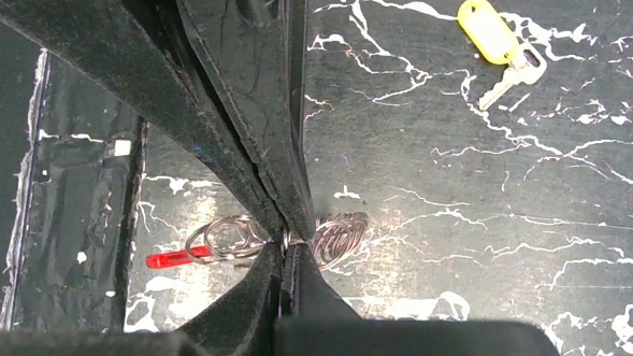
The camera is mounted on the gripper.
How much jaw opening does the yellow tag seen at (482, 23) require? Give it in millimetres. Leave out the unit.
23
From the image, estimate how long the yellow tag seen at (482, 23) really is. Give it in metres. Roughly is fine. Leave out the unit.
0.05
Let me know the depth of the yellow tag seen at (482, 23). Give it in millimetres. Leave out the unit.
298
